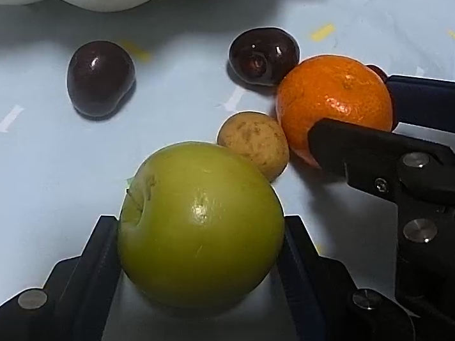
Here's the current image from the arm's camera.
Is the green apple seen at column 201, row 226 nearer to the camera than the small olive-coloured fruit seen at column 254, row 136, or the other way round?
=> The green apple
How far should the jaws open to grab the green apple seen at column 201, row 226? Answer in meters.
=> 0.045 m
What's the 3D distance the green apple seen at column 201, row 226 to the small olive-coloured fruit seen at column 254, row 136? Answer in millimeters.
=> 51 mm
